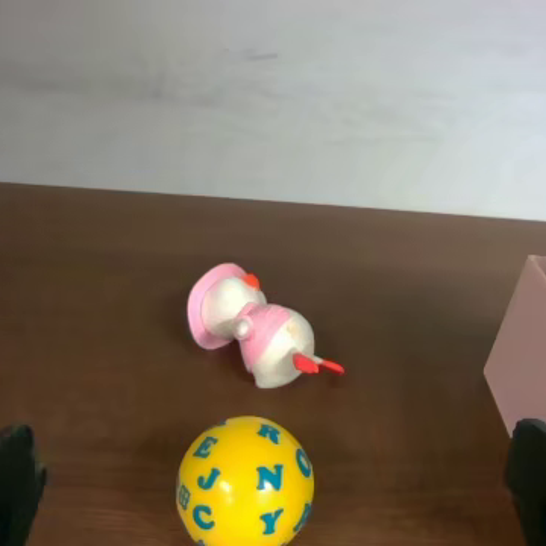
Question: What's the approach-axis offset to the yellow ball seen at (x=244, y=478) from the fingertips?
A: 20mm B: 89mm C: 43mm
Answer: B

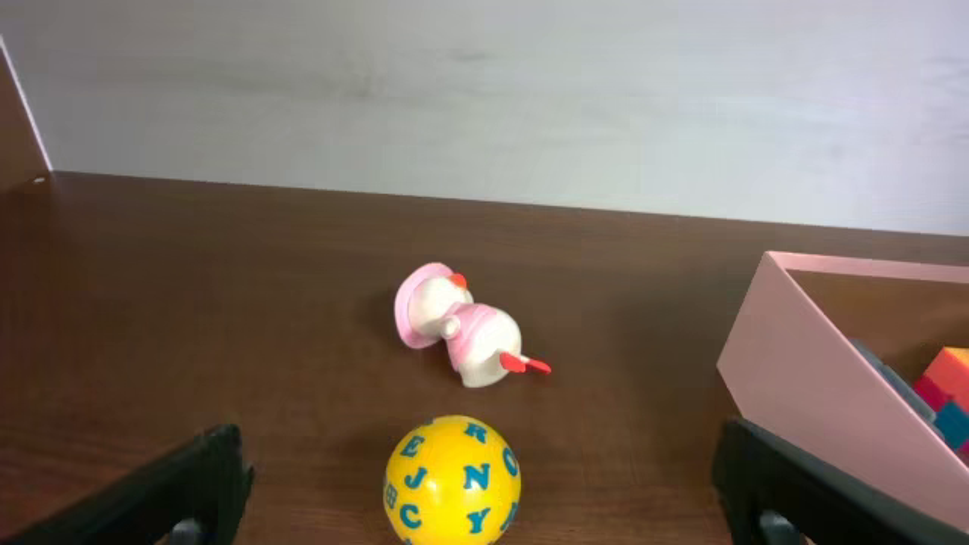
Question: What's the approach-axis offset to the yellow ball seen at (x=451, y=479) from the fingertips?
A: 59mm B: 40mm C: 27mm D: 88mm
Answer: D

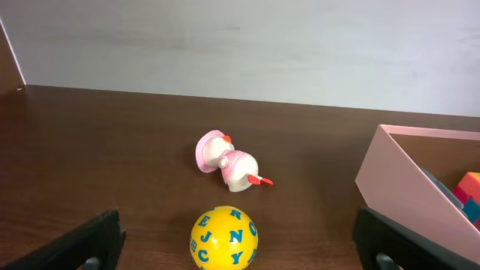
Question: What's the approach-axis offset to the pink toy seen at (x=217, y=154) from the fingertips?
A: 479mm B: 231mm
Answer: B

